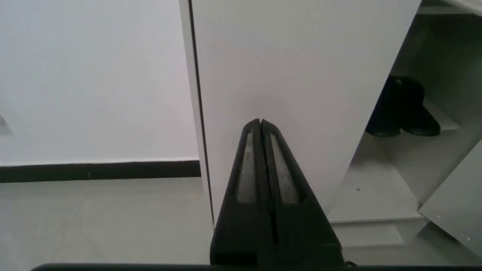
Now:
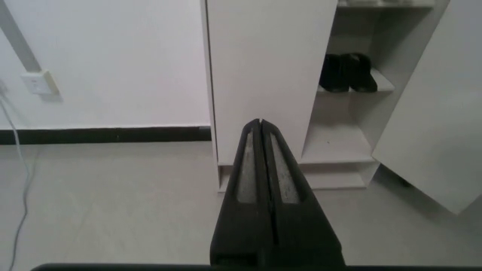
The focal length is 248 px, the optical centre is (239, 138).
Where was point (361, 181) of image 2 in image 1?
[400, 238]
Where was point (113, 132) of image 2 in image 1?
[82, 168]
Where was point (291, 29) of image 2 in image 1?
[327, 53]
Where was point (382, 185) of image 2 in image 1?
[427, 242]
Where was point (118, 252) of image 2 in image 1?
out of view
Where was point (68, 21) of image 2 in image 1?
[3, 31]
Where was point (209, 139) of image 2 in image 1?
[203, 175]
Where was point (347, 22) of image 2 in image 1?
hidden
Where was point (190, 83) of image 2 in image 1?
[177, 111]
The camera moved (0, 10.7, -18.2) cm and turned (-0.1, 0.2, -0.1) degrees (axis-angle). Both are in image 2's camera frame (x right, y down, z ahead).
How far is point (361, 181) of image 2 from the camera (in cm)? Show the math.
Match in image 1: (400, 238)
Lens distortion: small
Corrected for the turn = (400, 238) rotated by (0.1, -0.2, 0.1) degrees = (398, 238)
Shift in y = 238 − 181 = 57 px
Pixels from centre = 238 − 138 = 100 px
Depth = (focal length × move down − pixels from centre × move ahead) / shift = (248 × 10.7 − 100 × (-18.2)) / 57 = (2653.6 − (-1820)) / 57 = 4473.6 / 57 = 78.5 cm
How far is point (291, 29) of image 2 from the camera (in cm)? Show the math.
Match in image 1: (327, 53)
Lens distortion: small
Corrected for the turn = (327, 53) rotated by (0.1, -0.2, 0.1) degrees = (326, 53)
Shift in x = 326 − 291 = 35 px
Pixels from centre = 326 − 239 = 87 px
Depth = (focal length × move right − pixels from centre × move ahead) / shift = (248 × 0 − 87 × (-18.2)) / 35 = (0 − (-1583.4)) / 35 = 1583.4 / 35 = 45.2 cm
